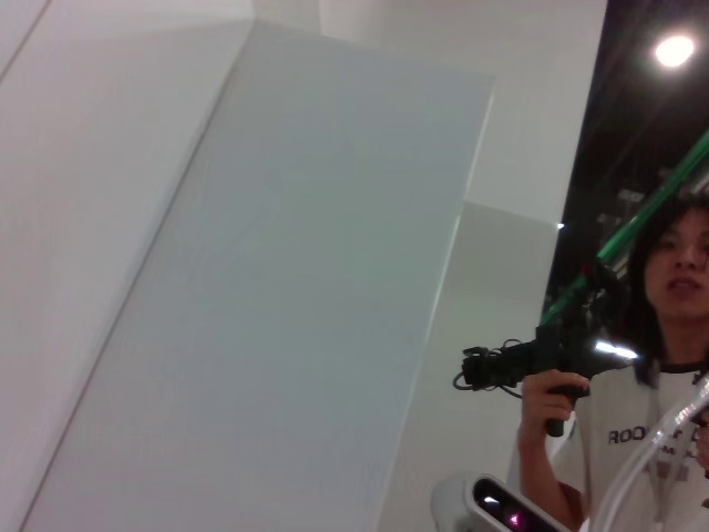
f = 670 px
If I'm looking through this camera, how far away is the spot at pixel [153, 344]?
Around 870 millimetres.
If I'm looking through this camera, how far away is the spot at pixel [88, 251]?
Around 769 millimetres.
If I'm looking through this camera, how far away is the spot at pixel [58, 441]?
Around 824 millimetres.
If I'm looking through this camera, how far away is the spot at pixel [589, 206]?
Around 4487 millimetres.
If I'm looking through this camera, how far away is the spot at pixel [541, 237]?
Around 1969 millimetres.
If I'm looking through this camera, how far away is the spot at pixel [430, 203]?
Around 947 millimetres.
